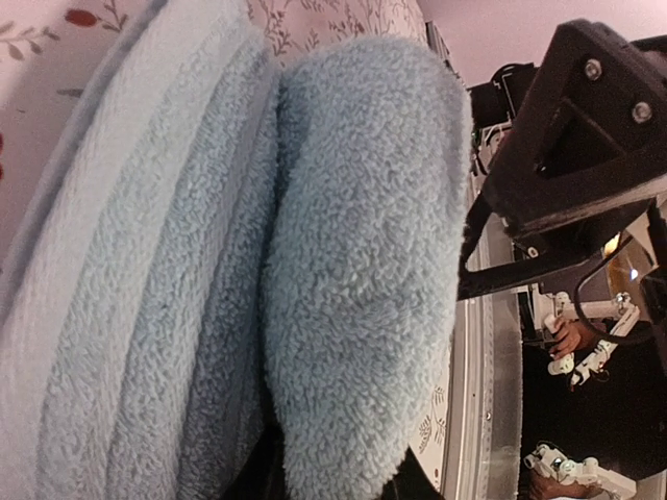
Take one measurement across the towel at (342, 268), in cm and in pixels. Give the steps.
Real size ≈ 4.2 cm
Opposite edges: (268, 262), (457, 279)
Size in pixels = √((457 - 268)² + (279 - 262)²) = 190 px
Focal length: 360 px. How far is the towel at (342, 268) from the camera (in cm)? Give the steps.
Distance = focal length × real size / size in pixels = 360 × 4.2 / 190 = 8.0 cm
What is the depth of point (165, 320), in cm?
6.5
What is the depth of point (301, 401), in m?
0.064
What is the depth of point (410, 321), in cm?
6.8
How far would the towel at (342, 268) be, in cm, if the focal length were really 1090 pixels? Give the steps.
Distance = focal length × real size / size in pixels = 1090 × 4.2 / 190 = 24.1 cm
